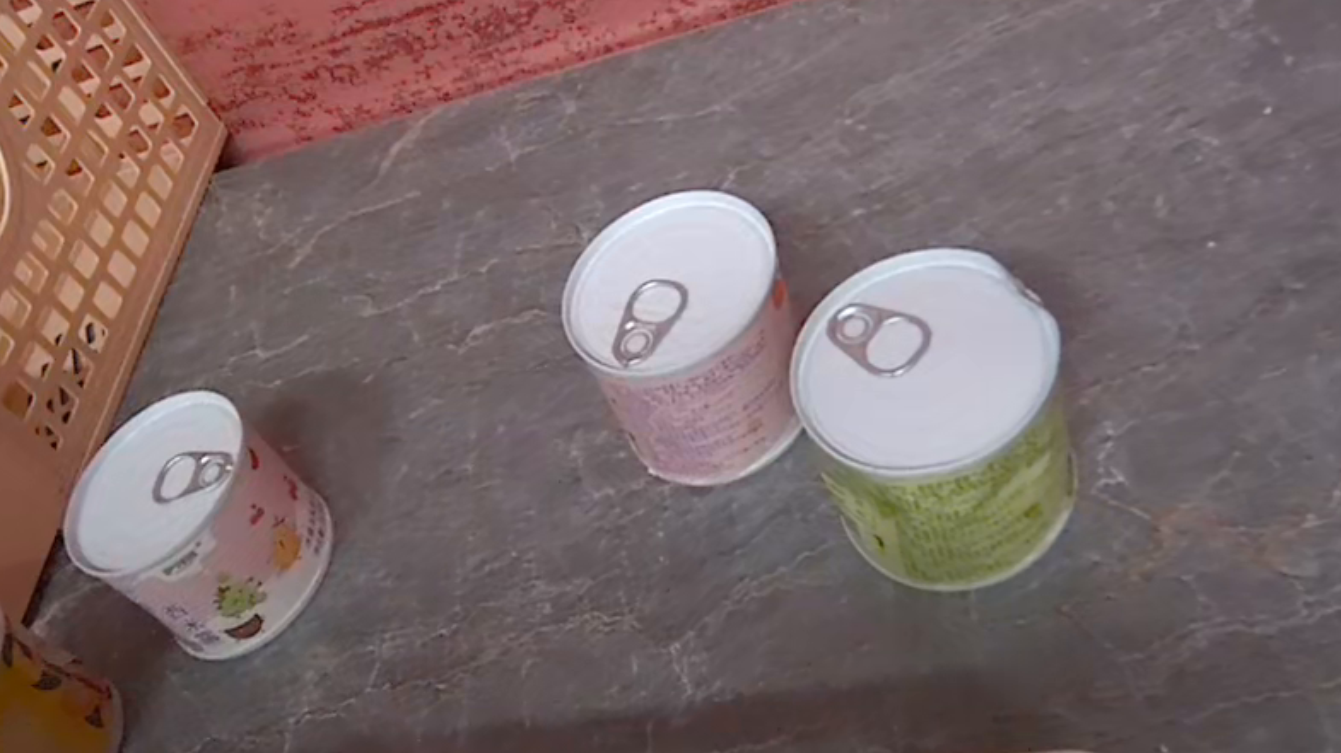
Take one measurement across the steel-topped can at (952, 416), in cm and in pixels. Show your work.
True size ≈ 6.7 cm
Endpoints: (820, 463), (1058, 379)
Apparent size = sqrt((1058 - 820)^2 + (463 - 379)^2) = 252 px
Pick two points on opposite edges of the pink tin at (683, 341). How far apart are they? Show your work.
True size ≈ 6.7 cm
Endpoints: (588, 366), (790, 315)
Apparent size = sqrt((790 - 588)^2 + (366 - 315)^2) = 208 px
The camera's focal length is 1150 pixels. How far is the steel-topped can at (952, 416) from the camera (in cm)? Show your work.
Depth = focal length * true size / apparent size = 1150 * 6.7 / 252 = 30.6 cm
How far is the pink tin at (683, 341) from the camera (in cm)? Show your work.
Depth = focal length * true size / apparent size = 1150 * 6.7 / 208 = 37.0 cm
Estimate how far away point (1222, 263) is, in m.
0.382
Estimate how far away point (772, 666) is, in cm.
35.8
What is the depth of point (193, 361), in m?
0.569
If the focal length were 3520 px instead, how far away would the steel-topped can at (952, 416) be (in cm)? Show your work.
Depth = focal length * true size / apparent size = 3520 * 6.7 / 252 = 93.6 cm
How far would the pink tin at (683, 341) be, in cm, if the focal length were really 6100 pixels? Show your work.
Depth = focal length * true size / apparent size = 6100 * 6.7 / 208 = 196.5 cm
